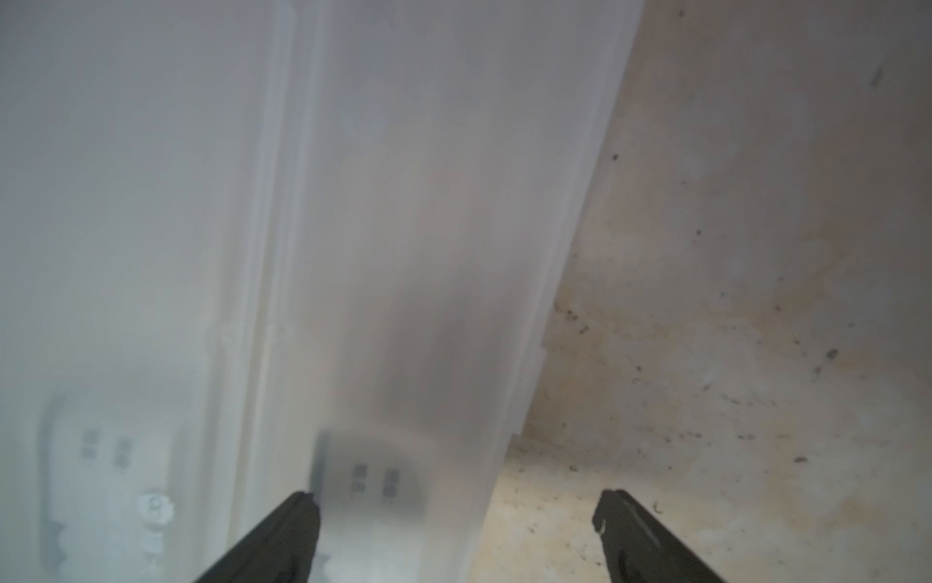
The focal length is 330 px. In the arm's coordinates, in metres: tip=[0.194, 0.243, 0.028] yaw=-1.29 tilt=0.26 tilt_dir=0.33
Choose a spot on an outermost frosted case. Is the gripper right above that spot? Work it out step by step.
Outermost frosted case: at (292, 185)
Going straight down, the gripper lands at: (463, 453)
Gap right in the picture ≈ -0.049 m
Gap up in the picture ≈ 0.082 m
Picture right, in the arm's axes = (cos(yaw), sin(yaw)) = (cos(-1.29), sin(-1.29)) = (0.277, -0.961)
Picture up, in the arm's axes = (-sin(yaw), cos(yaw)) = (0.961, 0.277)
Move = gap right × picture right + gap up × picture up = -0.049 × (0.277, -0.961) + 0.082 × (0.961, 0.277) = (0.065, 0.070) m
New position = tip + move = (0.194, 0.243) + (0.065, 0.070) = (0.259, 0.313) m
Length of the move = √(0.065² + 0.070²) = 0.096 m
Lined up (within 0.02 m)? 0.096 ≥ 0.02, so no
